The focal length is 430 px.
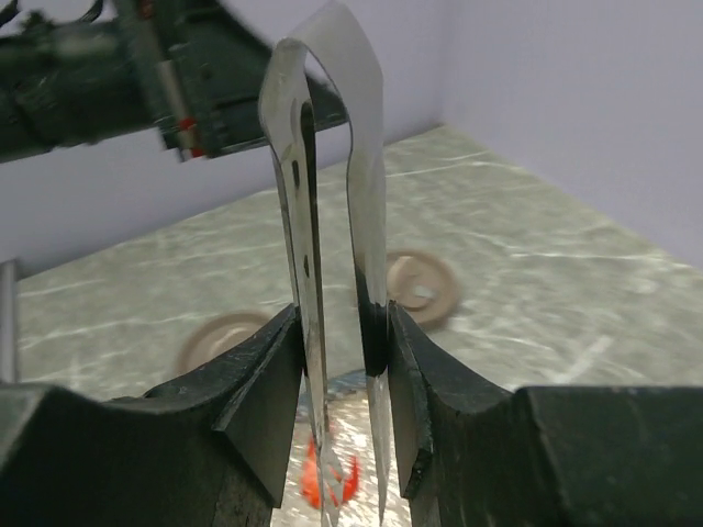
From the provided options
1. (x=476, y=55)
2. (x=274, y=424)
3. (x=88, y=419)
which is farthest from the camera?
(x=476, y=55)

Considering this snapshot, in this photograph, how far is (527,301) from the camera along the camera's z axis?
48.0 cm

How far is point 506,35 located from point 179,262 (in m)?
0.560

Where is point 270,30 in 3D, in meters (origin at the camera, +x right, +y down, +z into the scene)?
(-0.119, -0.310, 0.574)

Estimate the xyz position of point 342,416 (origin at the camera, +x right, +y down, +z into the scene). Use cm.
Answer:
(-1.6, 13.8, 38.3)

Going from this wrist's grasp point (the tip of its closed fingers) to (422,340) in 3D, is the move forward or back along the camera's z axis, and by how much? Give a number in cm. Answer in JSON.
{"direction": "back", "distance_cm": 4.2}

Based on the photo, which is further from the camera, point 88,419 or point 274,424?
point 274,424

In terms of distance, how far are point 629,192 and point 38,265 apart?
0.794 meters

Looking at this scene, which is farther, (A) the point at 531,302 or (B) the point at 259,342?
(A) the point at 531,302

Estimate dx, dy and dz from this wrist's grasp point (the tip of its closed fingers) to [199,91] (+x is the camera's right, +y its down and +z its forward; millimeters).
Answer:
(-69, -98, 51)

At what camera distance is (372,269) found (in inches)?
4.73

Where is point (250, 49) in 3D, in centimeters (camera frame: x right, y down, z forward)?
(-5.3, -10.3, 20.8)

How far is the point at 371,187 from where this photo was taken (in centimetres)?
11.3

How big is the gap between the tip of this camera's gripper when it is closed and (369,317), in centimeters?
2.6

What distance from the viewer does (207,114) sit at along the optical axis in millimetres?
204

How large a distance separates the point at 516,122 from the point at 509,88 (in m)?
0.052

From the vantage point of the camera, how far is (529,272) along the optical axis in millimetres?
511

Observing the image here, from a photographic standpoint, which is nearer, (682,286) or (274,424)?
(274,424)

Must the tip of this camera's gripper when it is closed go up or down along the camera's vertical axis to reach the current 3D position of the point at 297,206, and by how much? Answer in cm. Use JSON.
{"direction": "up", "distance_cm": 3.2}

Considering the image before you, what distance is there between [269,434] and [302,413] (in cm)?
30.1

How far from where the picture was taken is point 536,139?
0.646 metres

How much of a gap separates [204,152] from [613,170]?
1.763ft

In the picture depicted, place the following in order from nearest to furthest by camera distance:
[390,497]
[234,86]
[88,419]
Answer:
1. [88,419]
2. [234,86]
3. [390,497]

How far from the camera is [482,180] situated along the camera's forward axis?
2.158ft

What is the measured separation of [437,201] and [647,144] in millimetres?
263

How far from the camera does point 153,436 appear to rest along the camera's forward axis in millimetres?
47

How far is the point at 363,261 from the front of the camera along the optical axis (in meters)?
0.119
